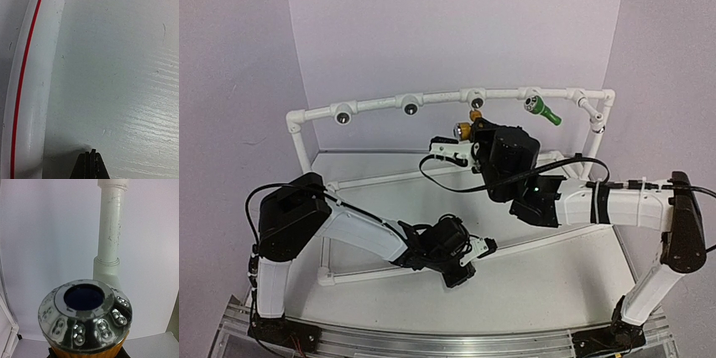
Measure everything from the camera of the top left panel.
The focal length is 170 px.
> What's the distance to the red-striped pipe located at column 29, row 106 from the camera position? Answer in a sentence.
The image puts the red-striped pipe located at column 29, row 106 at a depth of 9.9 centimeters.
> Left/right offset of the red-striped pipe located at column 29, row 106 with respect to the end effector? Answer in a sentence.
The TCP must translate sideways to align with the red-striped pipe located at column 29, row 106, by 3.9 centimeters to the left.
